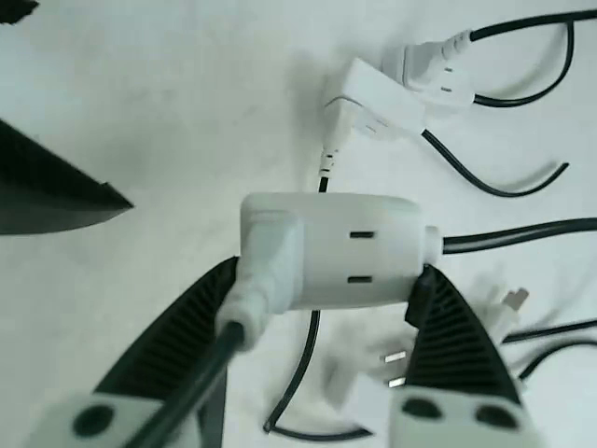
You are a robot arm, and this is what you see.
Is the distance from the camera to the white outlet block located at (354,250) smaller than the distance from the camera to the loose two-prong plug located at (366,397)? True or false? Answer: true
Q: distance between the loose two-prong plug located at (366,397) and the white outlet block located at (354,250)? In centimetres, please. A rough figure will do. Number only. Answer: 10
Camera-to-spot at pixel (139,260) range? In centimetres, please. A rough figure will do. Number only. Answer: 19
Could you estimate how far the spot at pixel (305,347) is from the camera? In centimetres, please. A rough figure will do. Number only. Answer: 21
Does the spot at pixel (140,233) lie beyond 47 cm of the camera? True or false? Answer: false
